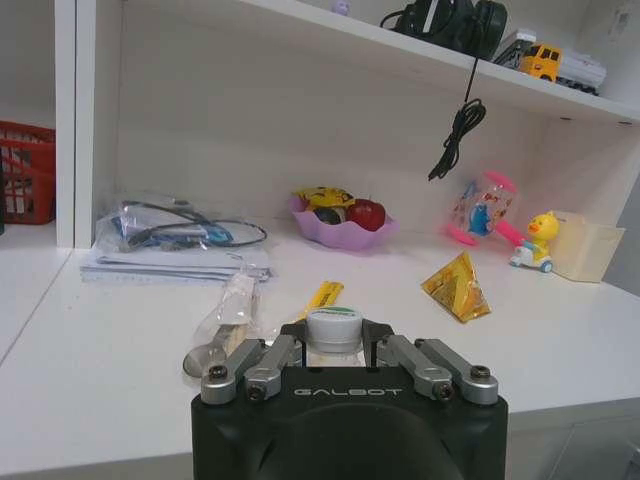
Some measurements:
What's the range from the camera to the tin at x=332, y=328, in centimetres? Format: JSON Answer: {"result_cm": 19.4}
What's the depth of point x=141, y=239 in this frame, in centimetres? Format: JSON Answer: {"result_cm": 49.8}
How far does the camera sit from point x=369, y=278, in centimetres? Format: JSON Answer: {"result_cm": 59.3}
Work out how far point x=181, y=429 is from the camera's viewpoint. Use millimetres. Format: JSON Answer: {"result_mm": 256}
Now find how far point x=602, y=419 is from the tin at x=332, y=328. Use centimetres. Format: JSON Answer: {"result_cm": 37.2}
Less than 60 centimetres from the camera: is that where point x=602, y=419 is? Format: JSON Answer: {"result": true}
